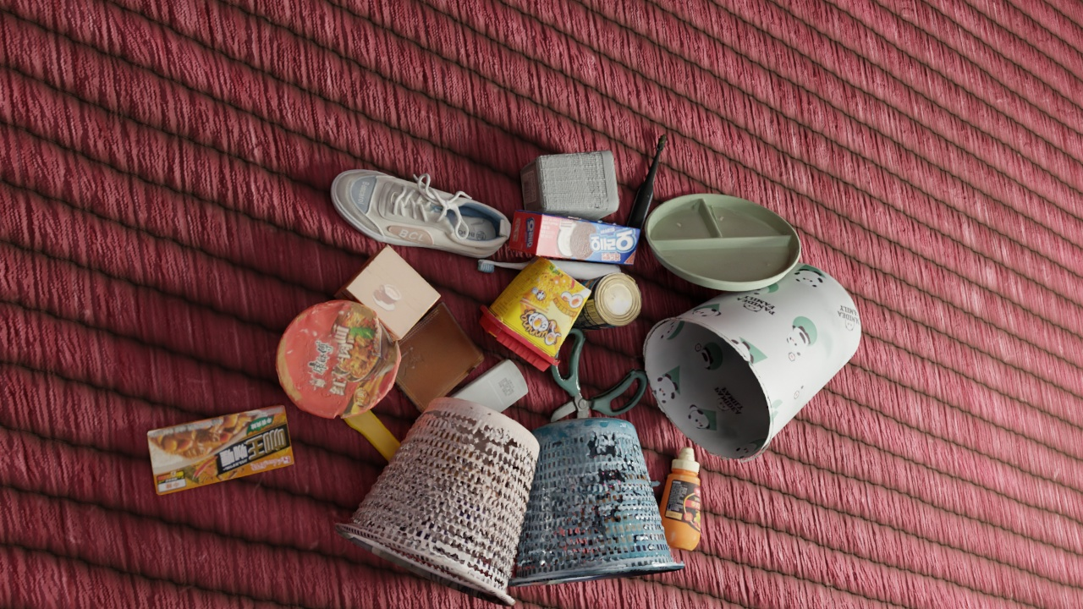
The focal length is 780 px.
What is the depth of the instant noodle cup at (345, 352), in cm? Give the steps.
Opposite edges: (275, 359), (400, 359)
Physical size parallel to the image plane ≈ 15.1 cm
Size in pixels = 400 − 275 = 125 px
Distance = focal length × physical size / size in pixels = 780 × 15.1 / 125 = 94.2 cm
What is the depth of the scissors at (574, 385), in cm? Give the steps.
Opposite edges: (551, 375), (645, 375)
Physical size parallel to the image plane ≈ 13.6 cm
Size in pixels = 645 − 551 = 94 px
Distance = focal length × physical size / size in pixels = 780 × 13.6 / 94 = 112.9 cm
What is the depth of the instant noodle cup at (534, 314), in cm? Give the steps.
Opposite edges: (565, 272), (508, 349)
Physical size parallel to the image plane ≈ 12.8 cm
Size in pixels = √((565 − 508)² + (349 − 272)²) = 96 px
Distance = focal length × physical size / size in pixels = 780 × 12.8 / 96 = 104.0 cm
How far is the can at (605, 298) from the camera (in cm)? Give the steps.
Opposite edges: (581, 310), (641, 310)
Physical size parallel to the image plane ≈ 8.5 cm
Size in pixels = 641 − 581 = 60 px
Distance = focal length × physical size / size in pixels = 780 × 8.5 / 60 = 110.5 cm
